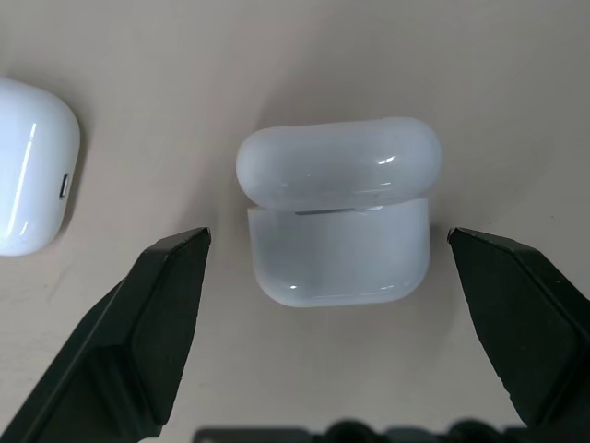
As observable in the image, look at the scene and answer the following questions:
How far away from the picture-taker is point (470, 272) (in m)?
0.088

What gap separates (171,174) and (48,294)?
0.052m

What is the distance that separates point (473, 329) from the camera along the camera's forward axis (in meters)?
0.094

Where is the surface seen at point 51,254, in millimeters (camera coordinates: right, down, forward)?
(-72, 9, 105)

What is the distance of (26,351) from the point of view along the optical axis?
0.107 m

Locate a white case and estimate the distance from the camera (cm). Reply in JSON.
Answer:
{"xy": [336, 221], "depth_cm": 9.0}

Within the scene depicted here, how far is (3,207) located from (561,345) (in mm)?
125

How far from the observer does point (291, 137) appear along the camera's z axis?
8.5cm

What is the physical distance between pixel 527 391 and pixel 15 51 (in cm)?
15.2

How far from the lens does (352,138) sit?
0.280ft

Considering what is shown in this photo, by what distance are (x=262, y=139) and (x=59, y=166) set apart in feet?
0.180

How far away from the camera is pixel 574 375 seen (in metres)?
0.061

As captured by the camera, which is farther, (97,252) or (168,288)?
(97,252)

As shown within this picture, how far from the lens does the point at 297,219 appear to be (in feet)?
0.296

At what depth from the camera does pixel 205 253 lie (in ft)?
0.296

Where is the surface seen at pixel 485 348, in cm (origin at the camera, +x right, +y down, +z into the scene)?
(4.4, 2.9, 8.3)

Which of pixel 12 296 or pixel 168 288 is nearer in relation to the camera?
pixel 168 288

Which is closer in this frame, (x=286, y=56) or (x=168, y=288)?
(x=168, y=288)
